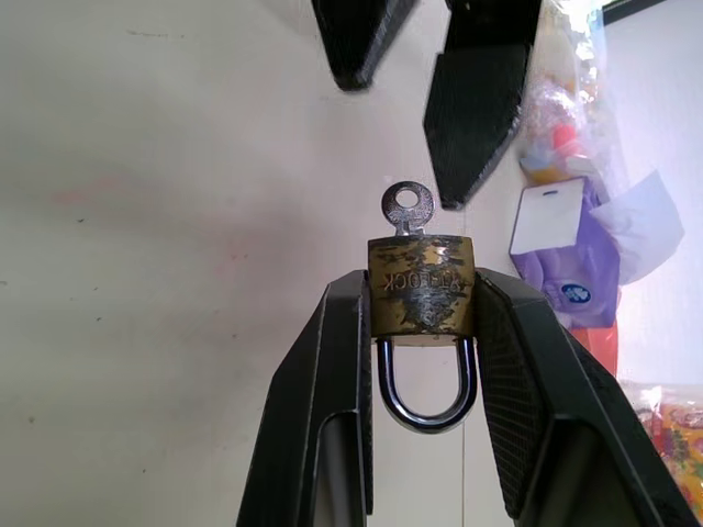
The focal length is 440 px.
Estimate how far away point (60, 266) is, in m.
0.117
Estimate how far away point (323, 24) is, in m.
0.098
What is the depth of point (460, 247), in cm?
9.4
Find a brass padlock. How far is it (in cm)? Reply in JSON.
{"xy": [421, 273], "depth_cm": 9.0}
